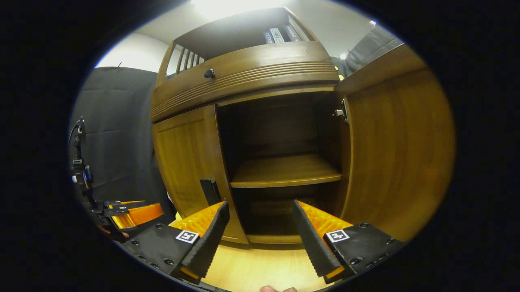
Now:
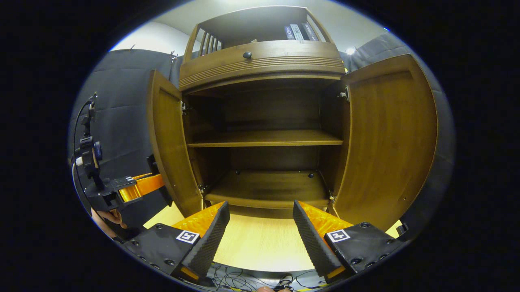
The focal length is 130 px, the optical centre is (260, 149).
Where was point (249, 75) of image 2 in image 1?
[216, 99]
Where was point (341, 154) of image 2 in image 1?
[341, 190]
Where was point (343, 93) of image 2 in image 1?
[338, 110]
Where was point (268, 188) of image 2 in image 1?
[260, 221]
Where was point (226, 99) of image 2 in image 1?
hidden
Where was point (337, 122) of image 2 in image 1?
[335, 151]
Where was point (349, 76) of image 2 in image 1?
[344, 84]
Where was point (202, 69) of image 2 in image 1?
[169, 97]
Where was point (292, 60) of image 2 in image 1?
[265, 72]
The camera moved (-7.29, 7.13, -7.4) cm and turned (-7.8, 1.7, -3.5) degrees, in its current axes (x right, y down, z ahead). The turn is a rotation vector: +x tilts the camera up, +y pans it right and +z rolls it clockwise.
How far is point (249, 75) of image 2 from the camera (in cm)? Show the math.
Match in image 1: (216, 99)
Lens distortion: too large to triangulate
Estimated depth ≈ 32.0 cm
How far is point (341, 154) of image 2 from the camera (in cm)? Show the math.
Match in image 1: (341, 190)
Lens distortion: too large to triangulate
Estimated depth ≈ 35.5 cm
